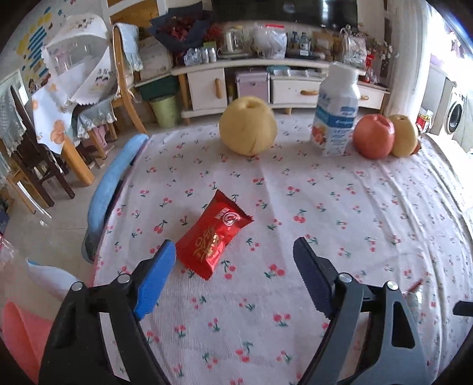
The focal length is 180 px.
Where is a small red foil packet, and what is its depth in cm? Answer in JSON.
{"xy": [213, 237], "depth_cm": 15.1}
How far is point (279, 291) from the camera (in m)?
0.13
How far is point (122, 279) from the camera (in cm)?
6.8
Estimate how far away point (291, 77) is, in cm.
100.3
